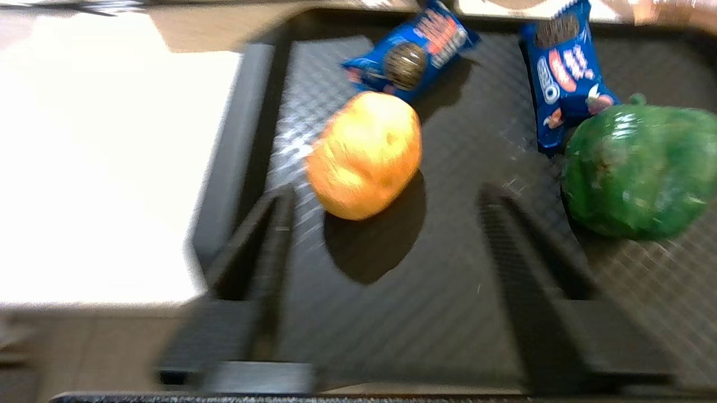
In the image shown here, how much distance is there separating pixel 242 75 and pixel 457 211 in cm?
20.4

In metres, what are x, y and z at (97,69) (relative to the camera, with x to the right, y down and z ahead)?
(-0.243, -0.124, 0.328)

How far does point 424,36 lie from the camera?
271 mm

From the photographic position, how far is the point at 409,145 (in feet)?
0.714

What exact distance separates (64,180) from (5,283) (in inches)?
3.22

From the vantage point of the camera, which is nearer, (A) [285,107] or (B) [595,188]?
(B) [595,188]

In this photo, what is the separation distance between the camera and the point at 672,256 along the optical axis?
23.8 centimetres

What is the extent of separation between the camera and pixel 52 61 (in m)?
0.329

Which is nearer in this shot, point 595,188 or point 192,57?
point 595,188

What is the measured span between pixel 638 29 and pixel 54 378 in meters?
0.514

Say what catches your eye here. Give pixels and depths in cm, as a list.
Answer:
- black tray (425, 313): 22.9 cm
- glossy green pepper (639, 170): 19.9 cm

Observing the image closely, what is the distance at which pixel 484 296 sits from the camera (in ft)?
0.761

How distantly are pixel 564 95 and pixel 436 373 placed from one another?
207 mm

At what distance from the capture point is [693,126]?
0.642ft

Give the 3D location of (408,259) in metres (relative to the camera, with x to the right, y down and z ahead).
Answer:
(0.032, 0.038, 0.243)

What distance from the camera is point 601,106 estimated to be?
0.245m

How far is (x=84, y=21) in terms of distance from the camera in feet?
1.153
